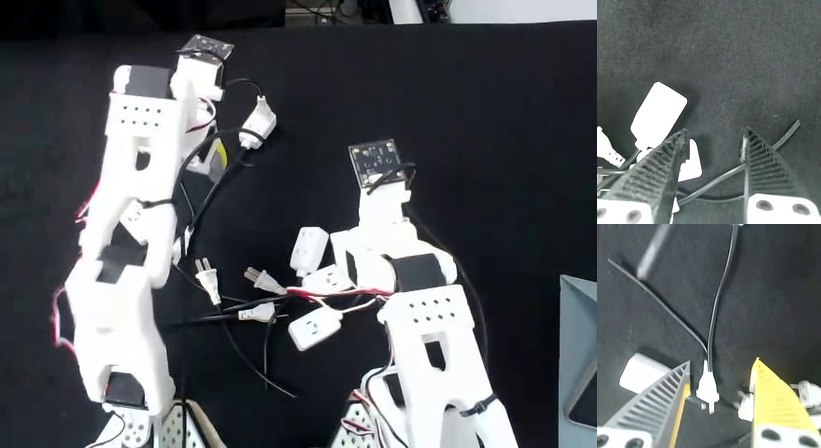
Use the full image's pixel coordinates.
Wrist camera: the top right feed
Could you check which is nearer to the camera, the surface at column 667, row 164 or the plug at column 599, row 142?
the surface at column 667, row 164
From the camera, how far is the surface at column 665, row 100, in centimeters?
~17.4 centimeters
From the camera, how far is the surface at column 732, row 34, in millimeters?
~195 millimeters
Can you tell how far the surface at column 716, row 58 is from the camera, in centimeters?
~19.4 centimeters
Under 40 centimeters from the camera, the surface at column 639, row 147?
yep
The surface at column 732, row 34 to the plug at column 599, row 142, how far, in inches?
~5.9 inches
